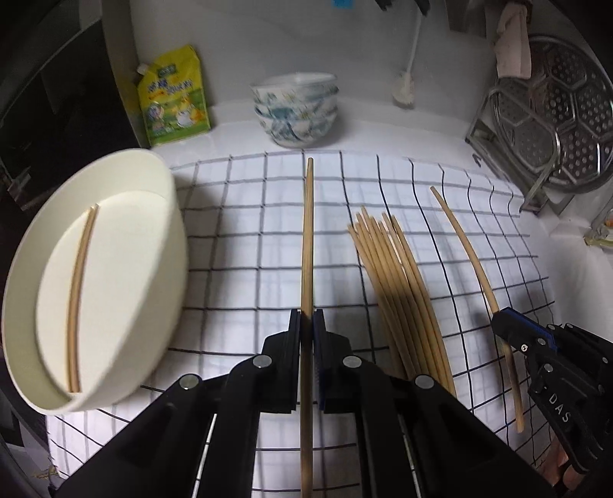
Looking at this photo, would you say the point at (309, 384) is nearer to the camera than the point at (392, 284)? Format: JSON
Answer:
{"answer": true}
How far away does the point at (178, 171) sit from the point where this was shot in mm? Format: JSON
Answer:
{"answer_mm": 272}
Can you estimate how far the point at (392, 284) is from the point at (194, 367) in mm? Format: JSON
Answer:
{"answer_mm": 188}
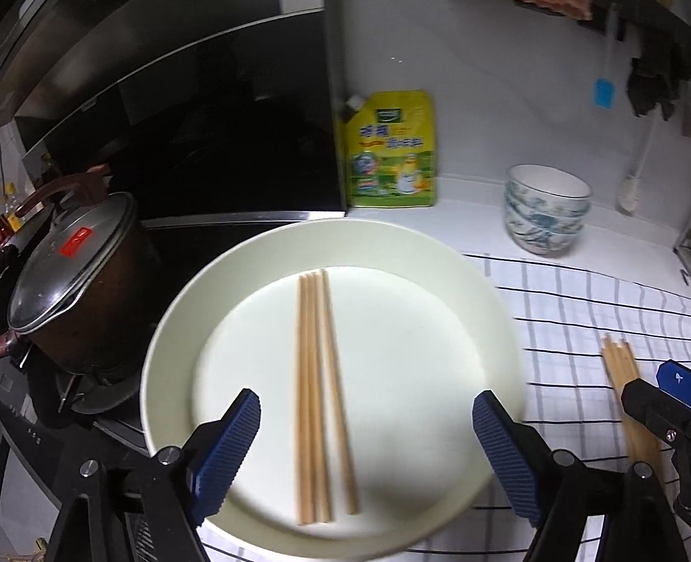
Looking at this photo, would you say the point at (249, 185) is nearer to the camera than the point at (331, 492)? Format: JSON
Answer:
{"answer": false}
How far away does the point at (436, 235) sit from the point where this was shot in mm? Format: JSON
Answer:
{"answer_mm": 410}
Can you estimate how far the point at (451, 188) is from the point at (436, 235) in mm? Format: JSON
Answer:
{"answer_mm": 103}
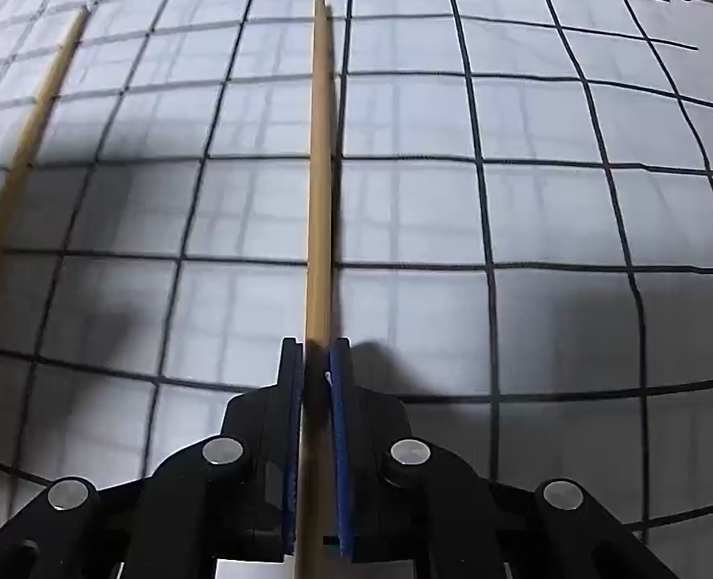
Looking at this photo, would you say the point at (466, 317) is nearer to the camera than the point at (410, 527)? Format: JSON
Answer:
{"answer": false}
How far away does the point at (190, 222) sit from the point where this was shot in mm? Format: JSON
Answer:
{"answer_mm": 152}
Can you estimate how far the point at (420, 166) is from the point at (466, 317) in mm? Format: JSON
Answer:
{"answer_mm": 53}
